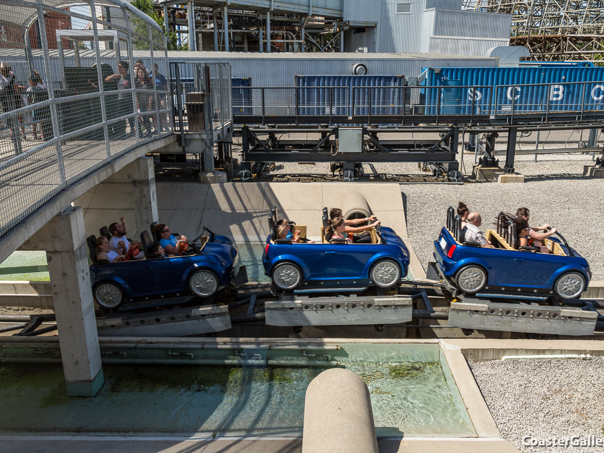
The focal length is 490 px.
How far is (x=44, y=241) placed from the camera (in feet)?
19.7

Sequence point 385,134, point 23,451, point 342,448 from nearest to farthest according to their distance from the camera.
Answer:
point 342,448, point 23,451, point 385,134

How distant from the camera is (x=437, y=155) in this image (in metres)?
14.5

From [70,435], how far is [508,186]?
12.8m

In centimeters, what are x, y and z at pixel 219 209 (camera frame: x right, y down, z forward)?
(-217, -44, 1289)

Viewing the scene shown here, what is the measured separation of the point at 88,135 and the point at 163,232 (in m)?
1.85

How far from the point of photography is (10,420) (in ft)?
20.7

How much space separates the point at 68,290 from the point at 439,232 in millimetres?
8493

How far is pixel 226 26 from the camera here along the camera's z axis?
28916mm

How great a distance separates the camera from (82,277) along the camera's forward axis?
6317mm

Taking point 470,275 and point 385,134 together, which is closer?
point 470,275

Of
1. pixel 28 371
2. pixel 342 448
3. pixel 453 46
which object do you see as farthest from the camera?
pixel 453 46

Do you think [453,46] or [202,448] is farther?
[453,46]

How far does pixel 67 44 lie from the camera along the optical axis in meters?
7.81

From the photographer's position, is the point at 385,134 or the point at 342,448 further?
the point at 385,134

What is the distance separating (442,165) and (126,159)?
431 inches

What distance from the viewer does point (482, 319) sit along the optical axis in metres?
7.59

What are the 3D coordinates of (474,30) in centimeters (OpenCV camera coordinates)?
(1033, -1171, 2911)

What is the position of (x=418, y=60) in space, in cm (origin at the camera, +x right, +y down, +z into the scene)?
(534, -762, 2240)

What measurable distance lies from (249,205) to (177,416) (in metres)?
7.38

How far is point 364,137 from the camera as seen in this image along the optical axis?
579 inches

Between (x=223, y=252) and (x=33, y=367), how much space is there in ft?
10.9

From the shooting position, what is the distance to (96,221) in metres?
12.3
